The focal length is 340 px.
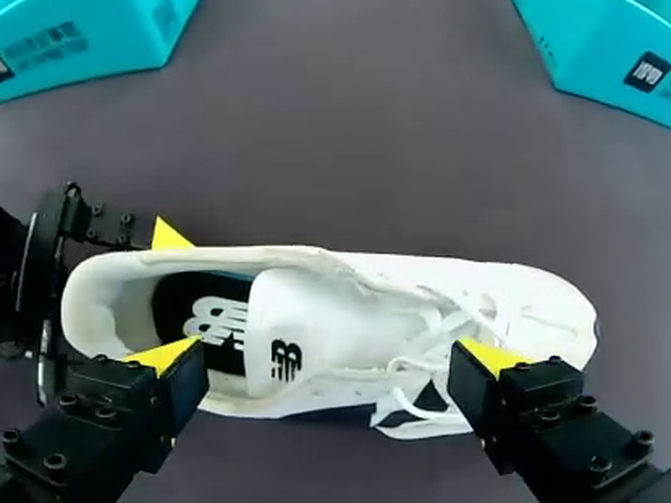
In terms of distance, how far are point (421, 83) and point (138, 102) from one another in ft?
0.888

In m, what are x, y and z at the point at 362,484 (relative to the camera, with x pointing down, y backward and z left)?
(0.159, -0.192, -0.019)

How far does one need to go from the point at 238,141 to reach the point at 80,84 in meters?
0.246

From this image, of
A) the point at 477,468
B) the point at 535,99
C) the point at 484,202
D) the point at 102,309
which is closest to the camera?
the point at 102,309

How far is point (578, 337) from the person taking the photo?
16.3 cm

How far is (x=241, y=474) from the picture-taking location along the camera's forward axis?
0.192 meters

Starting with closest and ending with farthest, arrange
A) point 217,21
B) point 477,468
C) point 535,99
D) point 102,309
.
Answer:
point 102,309 → point 477,468 → point 535,99 → point 217,21

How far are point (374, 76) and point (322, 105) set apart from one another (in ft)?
0.189

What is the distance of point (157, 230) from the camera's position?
0.175 metres

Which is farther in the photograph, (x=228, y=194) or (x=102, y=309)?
(x=228, y=194)

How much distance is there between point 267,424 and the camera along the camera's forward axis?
0.663 feet

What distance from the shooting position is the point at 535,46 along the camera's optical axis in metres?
0.291

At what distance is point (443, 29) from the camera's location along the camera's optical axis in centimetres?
29.3

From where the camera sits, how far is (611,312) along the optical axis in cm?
21.8

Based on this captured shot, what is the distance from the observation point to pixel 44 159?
0.254m

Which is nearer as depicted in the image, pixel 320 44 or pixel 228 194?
pixel 228 194

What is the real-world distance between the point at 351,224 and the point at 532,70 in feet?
0.873

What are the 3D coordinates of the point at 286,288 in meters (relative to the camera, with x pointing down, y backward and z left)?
(0.015, -0.138, 0.020)

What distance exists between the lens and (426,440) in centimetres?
19.9

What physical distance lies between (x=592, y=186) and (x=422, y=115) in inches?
6.98

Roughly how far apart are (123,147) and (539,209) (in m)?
0.364

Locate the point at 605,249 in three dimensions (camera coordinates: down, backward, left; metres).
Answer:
(0.005, -0.232, -0.239)

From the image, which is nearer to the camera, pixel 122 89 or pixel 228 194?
pixel 228 194
